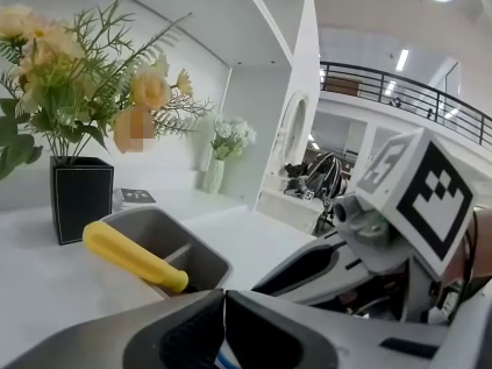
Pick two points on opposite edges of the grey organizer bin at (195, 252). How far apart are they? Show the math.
Actual span ≈ 13.3 cm
Edges: (127, 211), (221, 282)
Apparent span = √((221 - 127)² + (282 - 211)²) = 118 px
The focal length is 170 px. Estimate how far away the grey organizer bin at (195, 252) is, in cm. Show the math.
Distance = focal length · actual span / apparent span = 170 · 13.3 / 118 = 19.2 cm
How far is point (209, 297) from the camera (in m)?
0.092
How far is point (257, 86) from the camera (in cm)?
53.9
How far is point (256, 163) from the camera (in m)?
0.591
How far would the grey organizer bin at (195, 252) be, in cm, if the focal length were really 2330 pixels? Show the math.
Distance = focal length · actual span / apparent span = 2330 · 13.3 / 118 = 262.6 cm
